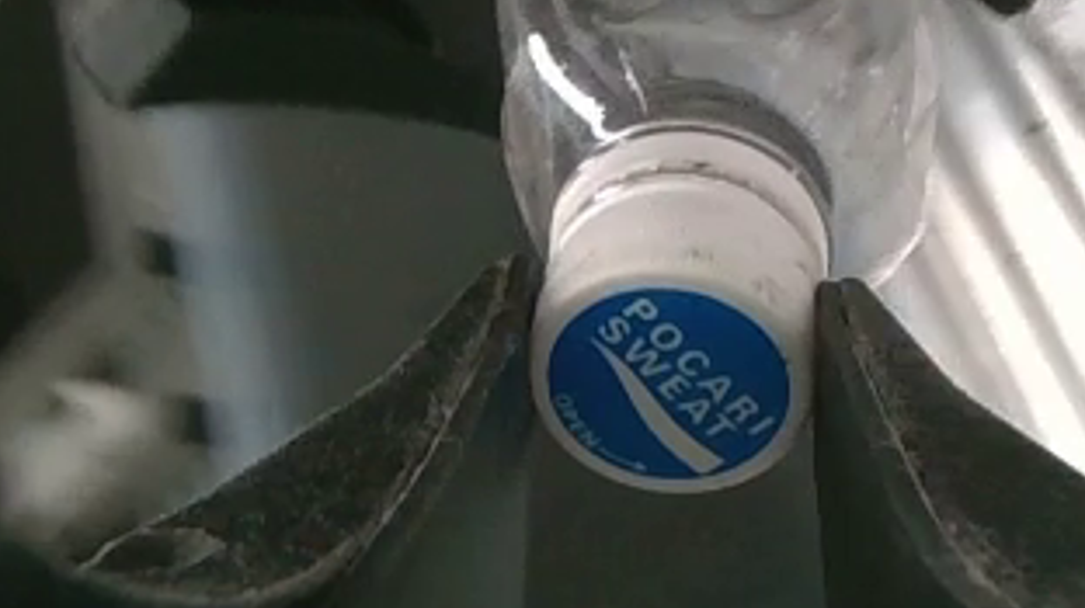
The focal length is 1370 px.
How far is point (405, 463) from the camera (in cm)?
9.0
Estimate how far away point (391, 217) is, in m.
0.695
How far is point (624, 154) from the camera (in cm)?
14.9
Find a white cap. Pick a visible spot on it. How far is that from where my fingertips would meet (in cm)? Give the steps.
Where the fingertips would meet: at (679, 295), depth: about 14.9 cm
White cap: at (683, 279), depth: about 12.9 cm
Forward = object depth - fingertip depth = 12.9 - 14.9 = -2.0 cm
Right of the fingertips: about 0.1 cm
Down from the fingertips: about -0.4 cm
Total distance = sqrt(forward^2 + right^2 + down^2) = sqrt((-2.0)^2 + 0.1^2 + (-0.4)^2) = 2.0 cm
